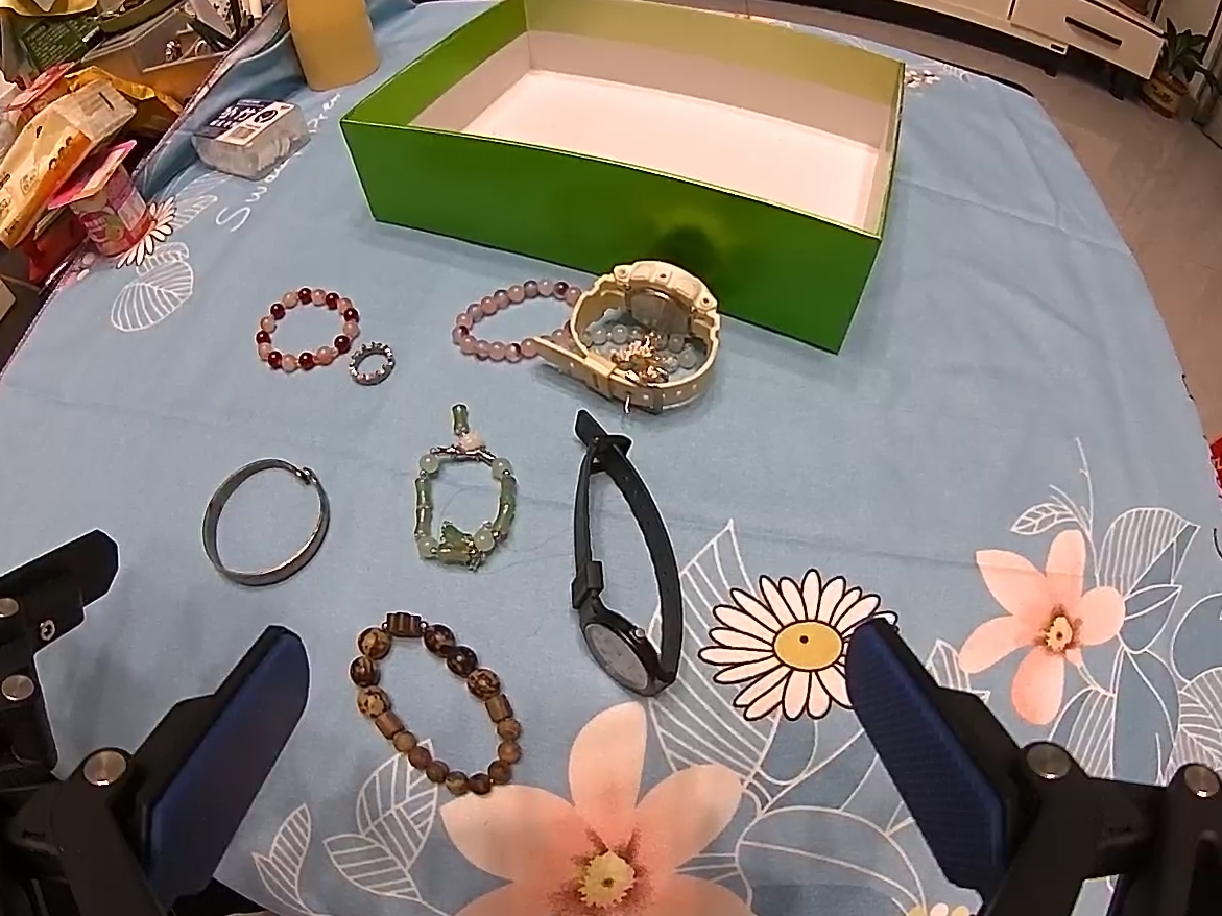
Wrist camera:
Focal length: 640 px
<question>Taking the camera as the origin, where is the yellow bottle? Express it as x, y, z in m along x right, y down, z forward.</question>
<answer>(-0.205, -0.340, 0.421)</answer>
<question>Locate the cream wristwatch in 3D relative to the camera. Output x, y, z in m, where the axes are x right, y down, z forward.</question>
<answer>(0.034, -0.063, 0.265)</answer>
